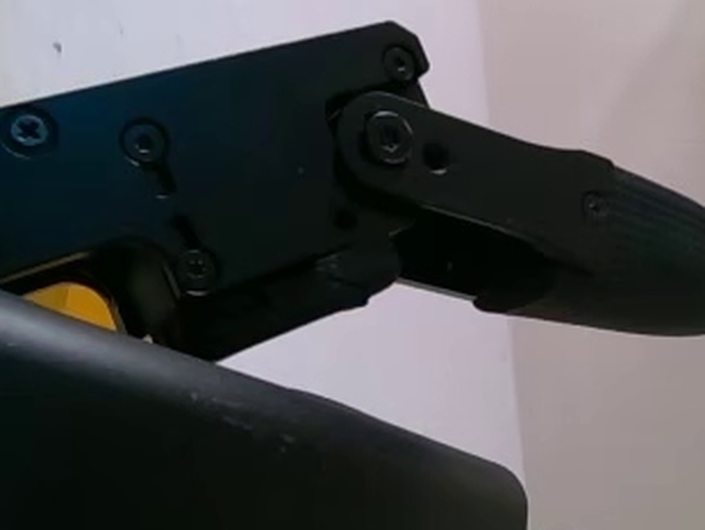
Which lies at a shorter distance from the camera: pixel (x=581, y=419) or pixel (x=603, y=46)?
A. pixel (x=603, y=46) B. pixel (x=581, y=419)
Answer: B
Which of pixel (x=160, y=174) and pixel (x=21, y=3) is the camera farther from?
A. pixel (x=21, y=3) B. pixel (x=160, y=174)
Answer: A
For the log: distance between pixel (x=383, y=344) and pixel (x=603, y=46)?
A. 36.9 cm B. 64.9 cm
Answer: A
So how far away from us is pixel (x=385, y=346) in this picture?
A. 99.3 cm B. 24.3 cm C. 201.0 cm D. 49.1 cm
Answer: D
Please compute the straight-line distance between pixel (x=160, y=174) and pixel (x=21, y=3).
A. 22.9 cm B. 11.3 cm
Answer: A
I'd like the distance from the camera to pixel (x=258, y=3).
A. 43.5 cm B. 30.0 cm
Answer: A
